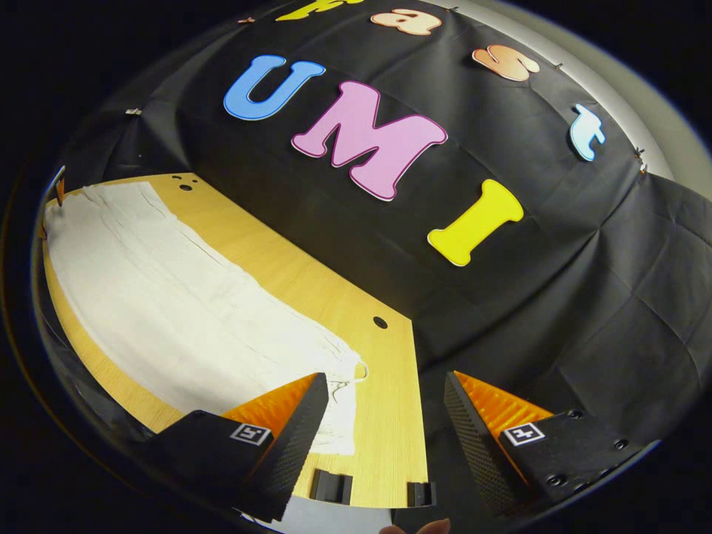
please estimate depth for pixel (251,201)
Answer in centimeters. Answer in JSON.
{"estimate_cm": 75.1}
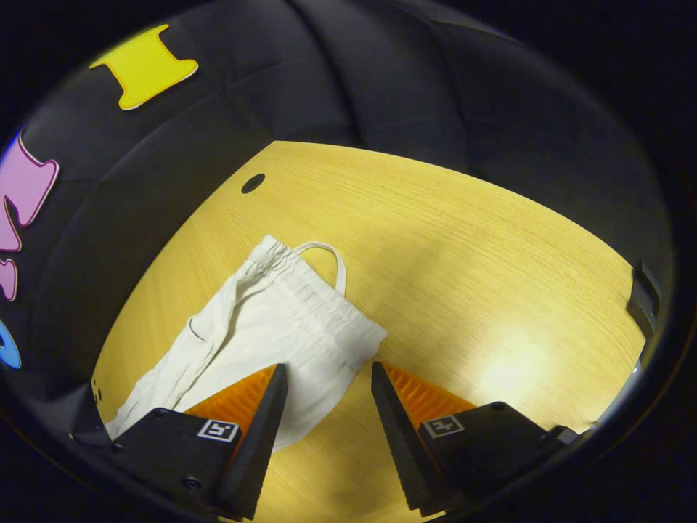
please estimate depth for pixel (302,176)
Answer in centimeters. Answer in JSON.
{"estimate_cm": 31.7}
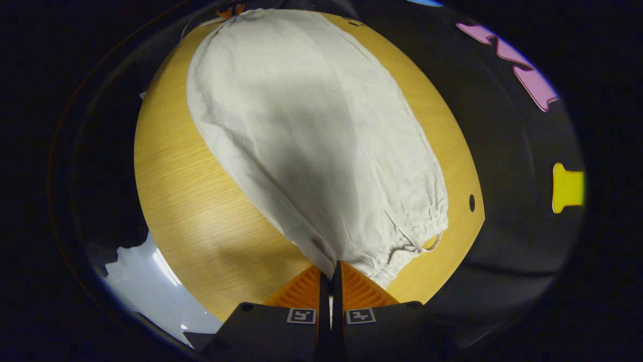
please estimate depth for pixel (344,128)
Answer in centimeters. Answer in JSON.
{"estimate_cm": 19.3}
